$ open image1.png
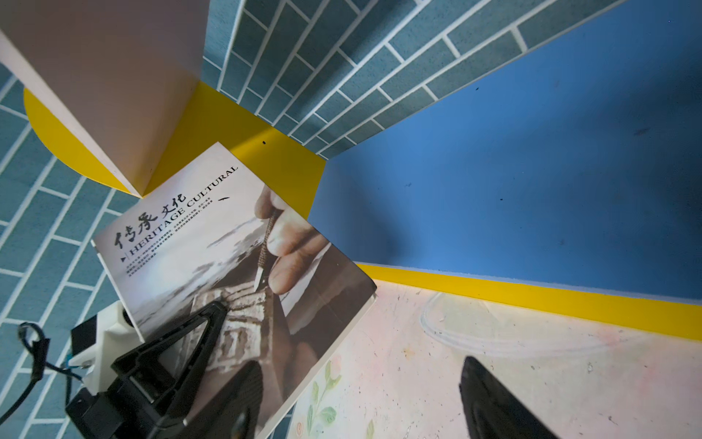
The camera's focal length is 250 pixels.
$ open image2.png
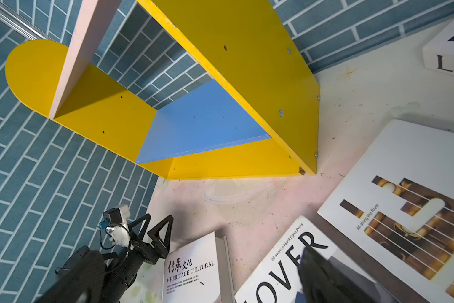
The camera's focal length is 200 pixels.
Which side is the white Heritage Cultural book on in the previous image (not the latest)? left
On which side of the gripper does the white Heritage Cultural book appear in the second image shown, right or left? right
